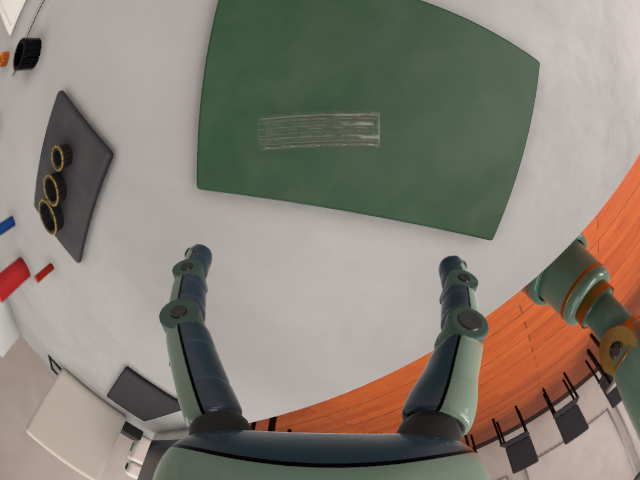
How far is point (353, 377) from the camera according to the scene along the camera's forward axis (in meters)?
0.353

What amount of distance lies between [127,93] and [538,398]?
4.875 meters

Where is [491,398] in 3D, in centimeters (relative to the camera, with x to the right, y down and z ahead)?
(194.1, 179.4, 197.2)

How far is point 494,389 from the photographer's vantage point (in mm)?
1863

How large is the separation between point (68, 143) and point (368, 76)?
347 mm

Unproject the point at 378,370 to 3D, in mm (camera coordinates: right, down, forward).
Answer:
(90, 200, 343)

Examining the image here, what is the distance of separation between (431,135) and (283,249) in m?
0.174

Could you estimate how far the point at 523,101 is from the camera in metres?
0.153

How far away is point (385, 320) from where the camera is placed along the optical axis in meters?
0.291

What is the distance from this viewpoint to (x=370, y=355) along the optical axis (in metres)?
0.324

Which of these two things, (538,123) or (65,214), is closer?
(538,123)

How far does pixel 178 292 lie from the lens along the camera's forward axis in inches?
2.48

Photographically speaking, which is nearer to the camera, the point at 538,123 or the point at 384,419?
the point at 538,123

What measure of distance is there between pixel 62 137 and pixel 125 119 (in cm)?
12.0

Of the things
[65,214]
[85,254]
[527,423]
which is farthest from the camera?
[527,423]

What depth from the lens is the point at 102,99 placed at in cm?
17.2

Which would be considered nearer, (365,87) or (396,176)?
(365,87)

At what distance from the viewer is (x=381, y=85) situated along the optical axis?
0.535ft

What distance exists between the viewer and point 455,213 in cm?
20.8

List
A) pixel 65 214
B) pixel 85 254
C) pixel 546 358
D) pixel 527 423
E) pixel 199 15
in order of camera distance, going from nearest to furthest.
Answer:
1. pixel 199 15
2. pixel 65 214
3. pixel 85 254
4. pixel 546 358
5. pixel 527 423

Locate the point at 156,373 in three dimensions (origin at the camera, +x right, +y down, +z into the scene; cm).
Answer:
(-35.0, 28.5, 40.4)

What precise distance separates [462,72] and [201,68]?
22.3 cm

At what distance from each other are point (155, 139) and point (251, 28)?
0.457 feet
